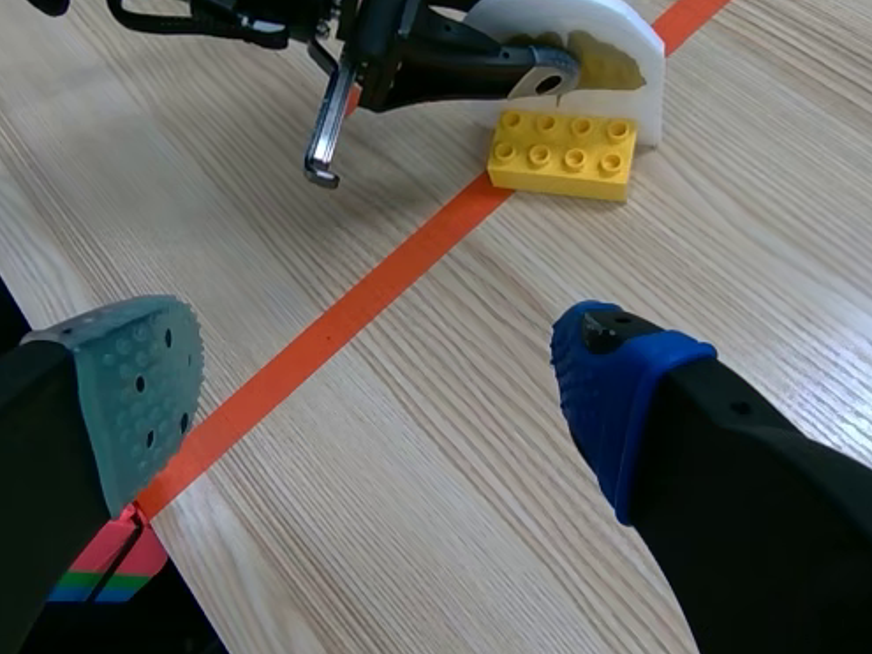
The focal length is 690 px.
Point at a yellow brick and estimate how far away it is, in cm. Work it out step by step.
Location: (545, 152)
Endpoints: (492, 146), (631, 161)
Span in pixels = sqrt((631 - 492)^2 + (161 - 146)^2) = 140 px
Physical span ≈ 6.4 cm
Depth = focal length * physical span / span in pixels = 690 * 6.4 / 140 = 31.5 cm
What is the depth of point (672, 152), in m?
0.326
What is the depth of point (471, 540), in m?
0.283
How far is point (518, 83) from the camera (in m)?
0.273
